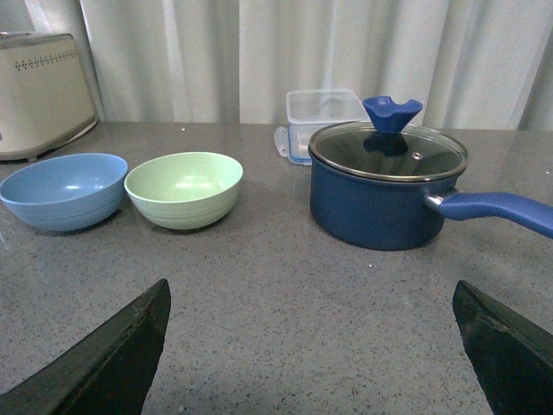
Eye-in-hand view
### Taking min over x of the image's centre point and the green bowl @ (x=183, y=190), which would be picked, the object or the centre?
The object.

### Suppose I mirror this picture across its vertical axis. Would the green bowl @ (x=183, y=190) then appear on the right or left?
Right.

### If a curtain were drawn across the photo starting from the left edge, would the long blue handle @ (x=530, y=213) be hidden before the centre is?
No.

